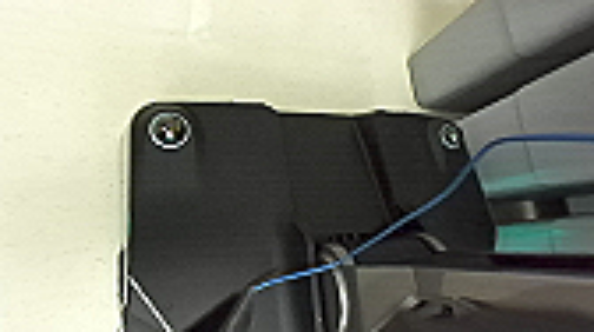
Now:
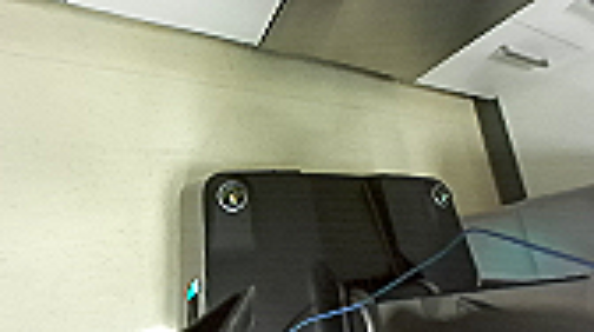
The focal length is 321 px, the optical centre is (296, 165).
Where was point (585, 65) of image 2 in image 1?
out of view
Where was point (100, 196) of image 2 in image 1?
[42, 146]
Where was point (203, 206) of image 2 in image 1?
[129, 140]
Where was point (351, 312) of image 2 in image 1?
[322, 273]
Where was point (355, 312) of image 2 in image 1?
[326, 273]
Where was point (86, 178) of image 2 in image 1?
[24, 126]
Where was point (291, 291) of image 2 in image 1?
[248, 246]
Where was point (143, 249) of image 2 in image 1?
[95, 206]
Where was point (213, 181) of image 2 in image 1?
[146, 112]
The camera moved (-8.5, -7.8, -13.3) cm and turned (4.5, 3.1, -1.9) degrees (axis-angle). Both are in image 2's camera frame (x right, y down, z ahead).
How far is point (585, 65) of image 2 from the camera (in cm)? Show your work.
Same point in image 1: out of view, so can't triangulate
Estimated depth ≈ 112.1 cm
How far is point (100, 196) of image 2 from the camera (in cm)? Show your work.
Same point in image 1: (42, 146)
Lens distortion: small
Corrected for the turn = (42, 146) rotated by (-4.5, -3.1, 1.9) degrees = (14, 162)
Shift in x = 14 - 100 = -86 px
Pixels from centre = 14 - 296 = -282 px
Depth = (focal length * move right - pixels from centre * move ahead) / shift = (321 * (-8.5) - (-282) * (-13.3)) / (-86) = (-2728.5 - 3750.6) / (-86) = -6479.1 / (-86) = 75.3 cm
